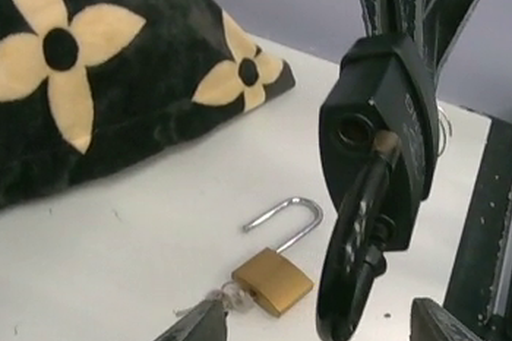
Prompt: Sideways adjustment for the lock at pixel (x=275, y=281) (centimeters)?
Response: 3.8cm to the left.

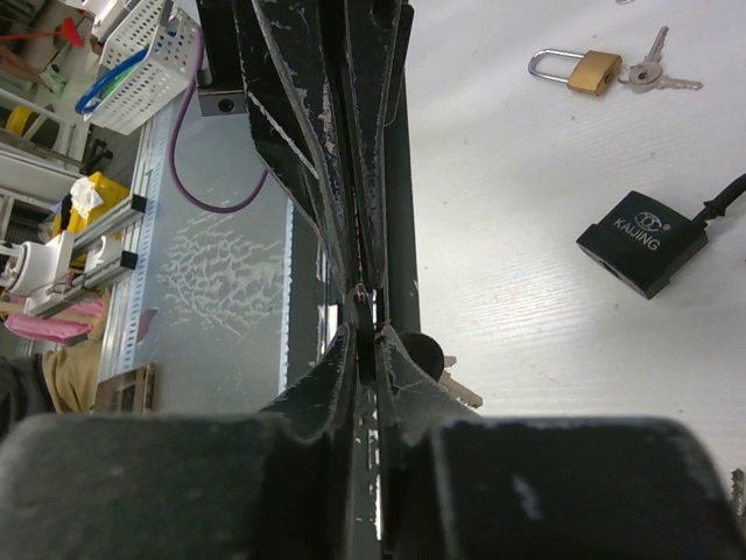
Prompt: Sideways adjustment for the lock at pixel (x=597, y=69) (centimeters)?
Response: 16.6cm to the right.

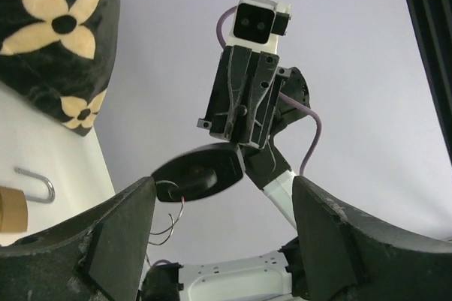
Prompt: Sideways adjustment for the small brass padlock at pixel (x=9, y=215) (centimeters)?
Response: 26.0cm to the left.

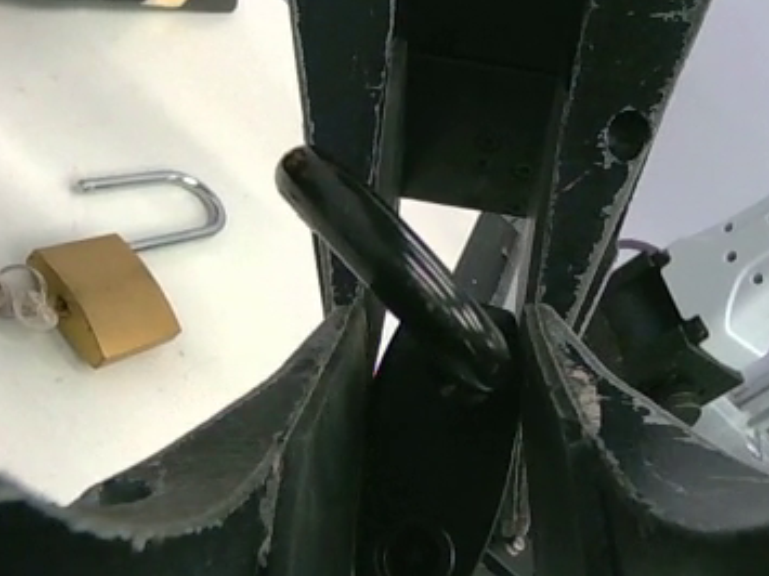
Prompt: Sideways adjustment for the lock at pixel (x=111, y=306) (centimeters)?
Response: 14.1cm to the left.

